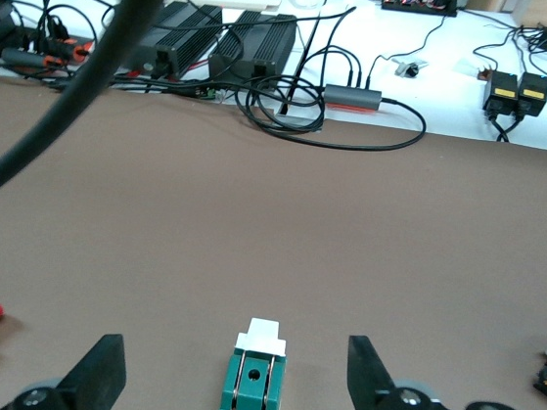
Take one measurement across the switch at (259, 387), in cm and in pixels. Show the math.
Real size ≈ 4.1 cm
Endpoints: (224, 381), (280, 391)
Apparent size = sqrt((280 - 224)^2 + (391 - 381)^2) = 57 px
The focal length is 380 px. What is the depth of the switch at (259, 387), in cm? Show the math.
Distance from the camera = focal length * real size / apparent size = 380 * 4.1 / 57 = 27.3 cm
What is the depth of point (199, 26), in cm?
71.9
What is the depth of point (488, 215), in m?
0.466
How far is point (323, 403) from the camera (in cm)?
30.8
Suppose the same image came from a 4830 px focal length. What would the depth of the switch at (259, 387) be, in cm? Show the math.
Distance from the camera = focal length * real size / apparent size = 4830 * 4.1 / 57 = 347.4 cm
